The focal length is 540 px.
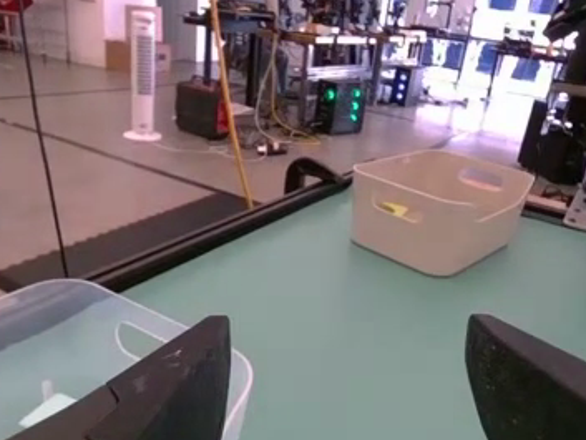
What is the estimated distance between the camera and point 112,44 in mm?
5414

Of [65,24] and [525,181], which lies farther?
[65,24]

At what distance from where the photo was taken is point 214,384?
8.9 cm

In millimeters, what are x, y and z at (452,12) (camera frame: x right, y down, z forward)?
(1253, -1622, 4295)

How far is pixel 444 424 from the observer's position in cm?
33.1

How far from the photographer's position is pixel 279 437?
0.31 meters

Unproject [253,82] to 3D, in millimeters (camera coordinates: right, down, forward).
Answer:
(-328, -1136, 4542)

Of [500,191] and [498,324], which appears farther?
[500,191]

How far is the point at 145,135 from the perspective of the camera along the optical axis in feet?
13.70

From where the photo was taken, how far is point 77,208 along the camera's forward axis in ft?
9.06

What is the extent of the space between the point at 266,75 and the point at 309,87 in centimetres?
36.6

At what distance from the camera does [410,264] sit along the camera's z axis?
21.37 inches

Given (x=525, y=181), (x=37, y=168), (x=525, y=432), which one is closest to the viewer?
(x=525, y=432)

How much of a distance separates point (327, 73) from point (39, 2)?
10.220ft

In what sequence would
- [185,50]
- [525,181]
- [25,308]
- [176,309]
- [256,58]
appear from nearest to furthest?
[25,308] < [176,309] < [525,181] < [256,58] < [185,50]

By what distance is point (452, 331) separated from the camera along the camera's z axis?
17.33 inches

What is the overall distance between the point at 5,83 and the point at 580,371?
573.0 cm

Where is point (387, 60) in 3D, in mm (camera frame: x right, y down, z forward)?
(826, -1380, 4756)

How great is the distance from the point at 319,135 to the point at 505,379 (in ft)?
14.62

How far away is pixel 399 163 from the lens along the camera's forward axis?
65.2 cm

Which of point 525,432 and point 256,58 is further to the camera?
point 256,58

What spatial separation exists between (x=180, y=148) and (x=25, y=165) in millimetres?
1054

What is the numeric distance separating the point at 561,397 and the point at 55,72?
5982mm
